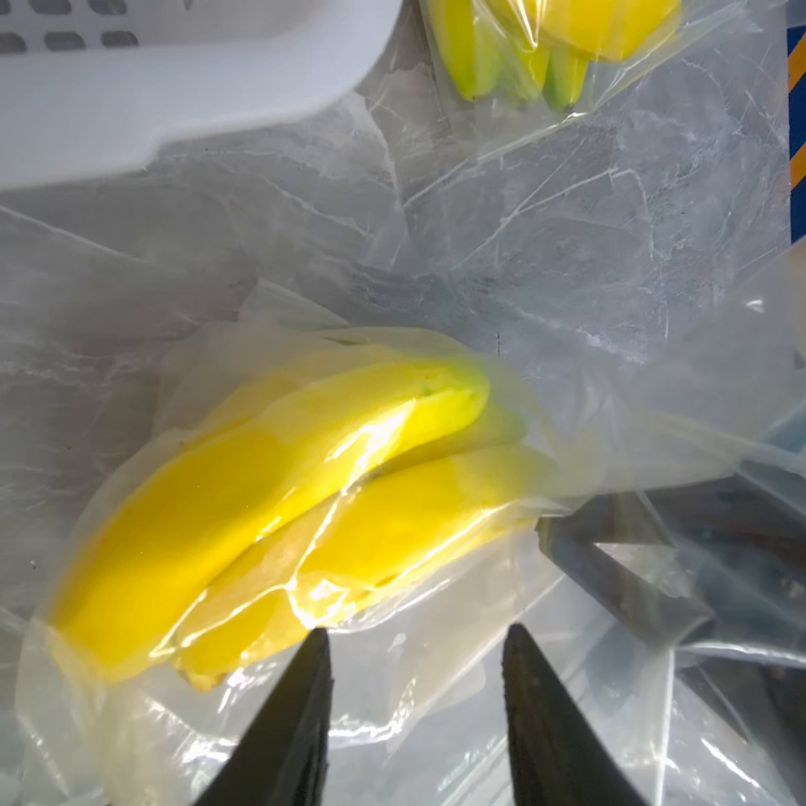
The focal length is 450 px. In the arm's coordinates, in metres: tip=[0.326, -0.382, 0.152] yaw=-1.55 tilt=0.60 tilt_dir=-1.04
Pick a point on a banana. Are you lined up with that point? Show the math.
Banana: at (387, 532)
Spot straight below the gripper: (341, 550)
Gap right in the picture ≈ 0.014 m
Gap up in the picture ≈ 0.002 m
Picture right, in the arm's axes = (cos(yaw), sin(yaw)) = (cos(-1.55), sin(-1.55)) = (0.021, -1.000)
Picture up, in the arm's axes = (-sin(yaw), cos(yaw)) = (1.000, 0.021)
Move = gap right × picture right + gap up × picture up = 0.014 × (0.021, -1.000) + 0.002 × (1.000, 0.021) = (0.002, -0.014) m
Target = tip + move = (0.326, -0.382) + (0.002, -0.014) = (0.328, -0.396) m
Distance to move = √(0.002² + (-0.014)²) = 0.014 m
Lined up (within 0.02 m)? 0.014 < 0.02, so yes
